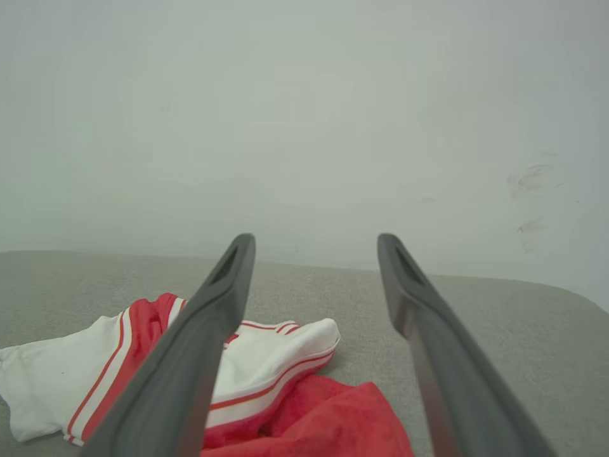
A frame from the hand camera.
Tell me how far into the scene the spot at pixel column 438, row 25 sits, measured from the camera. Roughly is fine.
~0.52 metres.

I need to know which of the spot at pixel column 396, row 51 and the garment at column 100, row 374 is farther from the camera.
The spot at pixel column 396, row 51.

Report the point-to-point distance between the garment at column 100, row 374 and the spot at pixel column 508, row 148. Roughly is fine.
~0.70 metres.

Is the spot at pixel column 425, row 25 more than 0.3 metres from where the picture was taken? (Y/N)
Y.

